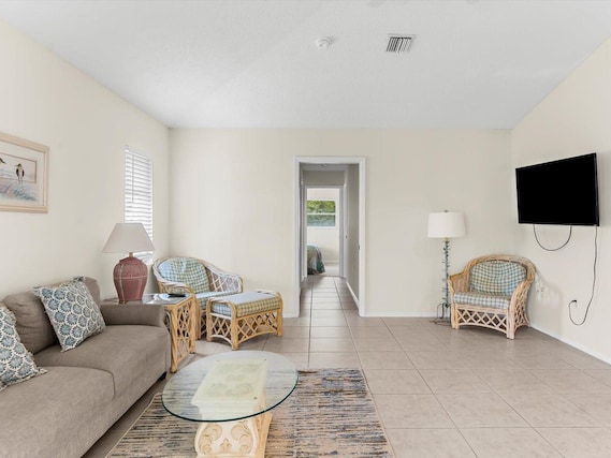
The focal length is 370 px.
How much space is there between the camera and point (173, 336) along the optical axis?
3.24m

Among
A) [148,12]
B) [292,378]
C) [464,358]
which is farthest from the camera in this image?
[464,358]

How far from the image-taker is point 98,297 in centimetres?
305

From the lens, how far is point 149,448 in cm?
216

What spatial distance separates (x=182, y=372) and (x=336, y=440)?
3.31 ft

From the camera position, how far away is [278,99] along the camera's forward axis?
14.2 feet

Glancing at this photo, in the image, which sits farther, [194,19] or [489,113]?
[489,113]

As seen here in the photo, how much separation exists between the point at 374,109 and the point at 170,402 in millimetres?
3857

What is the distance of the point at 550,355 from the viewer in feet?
11.7

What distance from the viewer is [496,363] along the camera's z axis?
134 inches

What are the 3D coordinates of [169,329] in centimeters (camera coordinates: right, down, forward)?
(-116, 86, 324)

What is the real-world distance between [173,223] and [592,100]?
4975mm

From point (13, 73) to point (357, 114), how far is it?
11.1ft

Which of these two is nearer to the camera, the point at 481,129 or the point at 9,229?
the point at 9,229

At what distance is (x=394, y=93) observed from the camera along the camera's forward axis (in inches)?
167

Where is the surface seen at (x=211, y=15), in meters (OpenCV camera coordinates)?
(-0.73, -1.65, 2.92)

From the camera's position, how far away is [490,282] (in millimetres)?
4665

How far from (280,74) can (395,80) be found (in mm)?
1228

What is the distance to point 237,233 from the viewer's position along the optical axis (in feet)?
16.7

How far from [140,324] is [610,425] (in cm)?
336

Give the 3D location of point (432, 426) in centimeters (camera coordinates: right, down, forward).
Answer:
(81, 126, 235)

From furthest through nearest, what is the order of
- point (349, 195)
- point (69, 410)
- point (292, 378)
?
point (349, 195)
point (292, 378)
point (69, 410)

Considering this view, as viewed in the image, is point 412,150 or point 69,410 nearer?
point 69,410
